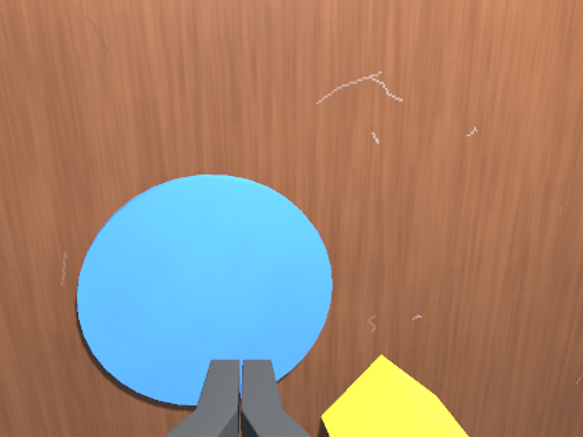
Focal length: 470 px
the surface at (410, 194) z-depth	18.6 centimeters.
Euclidean the surface at (194, 327)–the coaster seen at (202, 285)	1.8 centimeters.
the coaster seen at (202, 285) observed depth	17.2 centimeters.
estimated 3D distance, the surface at (305, 392) to the surface at (564, 253)	12.7 centimeters.
depth separation the surface at (235, 166) to the surface at (564, 253)	5.0 centimeters.
depth at the surface at (194, 327)	17.7 centimeters.
the surface at (305, 392) observed depth	20.5 centimeters.
distance from camera to the surface at (322, 35)	15.8 centimeters.
